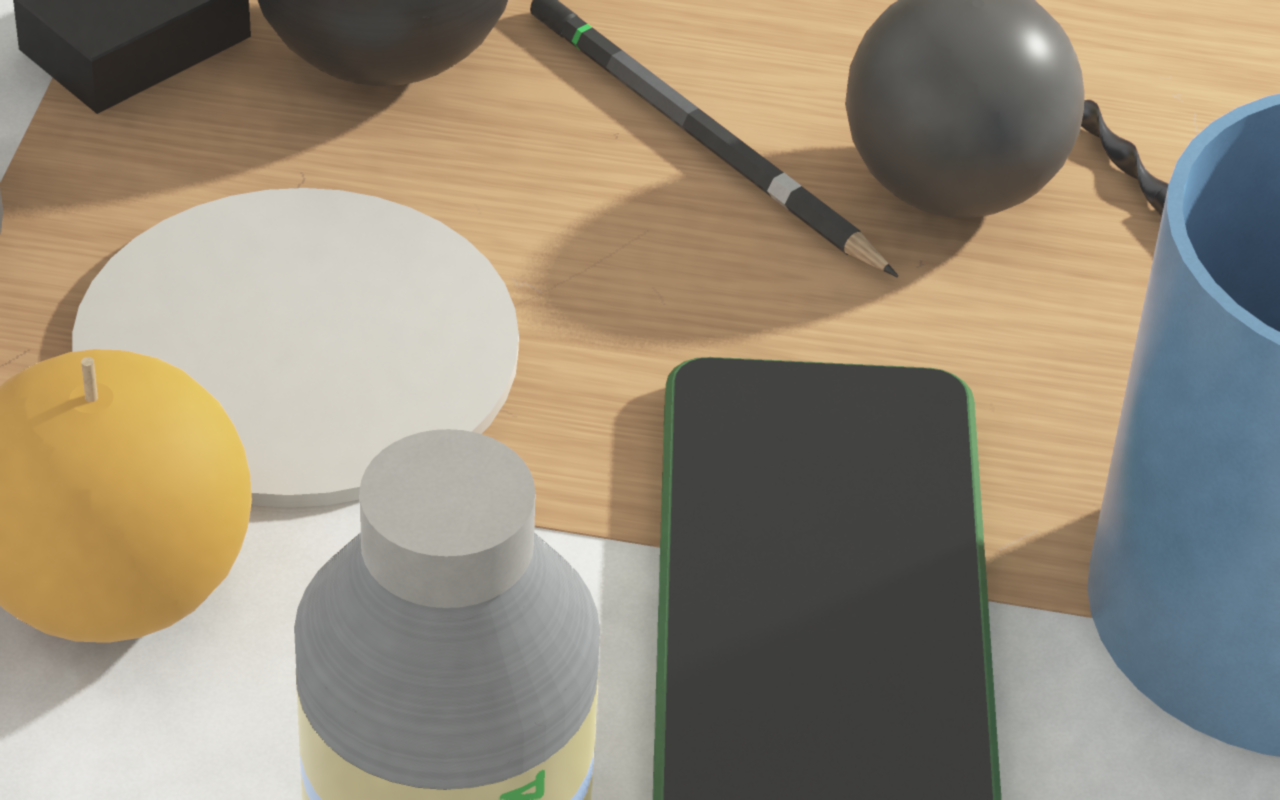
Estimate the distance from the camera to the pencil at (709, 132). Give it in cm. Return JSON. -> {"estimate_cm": 79}
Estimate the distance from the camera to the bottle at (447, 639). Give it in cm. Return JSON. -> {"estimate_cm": 55}
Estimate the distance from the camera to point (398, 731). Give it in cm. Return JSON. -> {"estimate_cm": 56}
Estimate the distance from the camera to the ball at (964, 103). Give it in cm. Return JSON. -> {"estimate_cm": 74}
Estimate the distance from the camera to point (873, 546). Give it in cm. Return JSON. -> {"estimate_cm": 69}
